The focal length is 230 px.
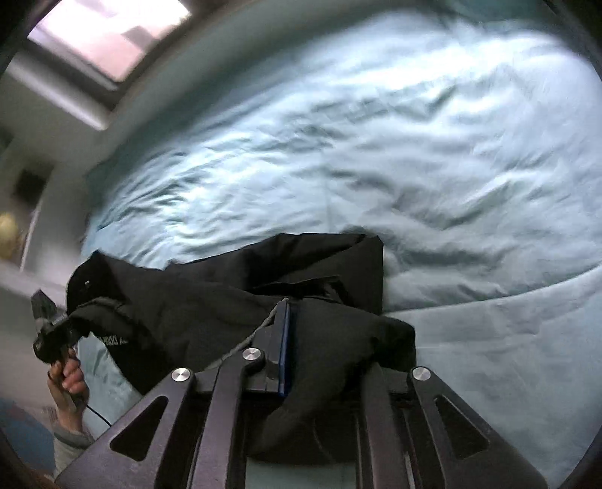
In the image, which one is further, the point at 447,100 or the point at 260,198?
the point at 260,198

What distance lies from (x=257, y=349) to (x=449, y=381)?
22.3 centimetres

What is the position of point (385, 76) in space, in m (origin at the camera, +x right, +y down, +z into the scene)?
(0.142, -0.288, 0.286)

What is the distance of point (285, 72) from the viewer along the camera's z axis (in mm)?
394

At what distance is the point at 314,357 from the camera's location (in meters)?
0.082

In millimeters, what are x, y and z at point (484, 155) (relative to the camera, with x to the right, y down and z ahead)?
(221, -115, 195)

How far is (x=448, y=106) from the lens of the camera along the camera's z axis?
0.225 metres

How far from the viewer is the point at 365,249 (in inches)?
9.80

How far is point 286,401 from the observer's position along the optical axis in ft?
0.220

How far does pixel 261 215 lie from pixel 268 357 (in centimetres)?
29.5

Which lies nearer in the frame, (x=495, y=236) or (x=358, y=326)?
(x=358, y=326)

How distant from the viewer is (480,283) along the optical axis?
18.9cm

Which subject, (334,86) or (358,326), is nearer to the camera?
(358,326)

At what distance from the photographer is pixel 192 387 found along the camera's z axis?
0.201 feet

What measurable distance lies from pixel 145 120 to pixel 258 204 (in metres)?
0.652

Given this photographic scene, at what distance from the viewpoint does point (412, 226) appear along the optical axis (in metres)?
0.242

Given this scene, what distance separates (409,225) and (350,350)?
20.7 cm
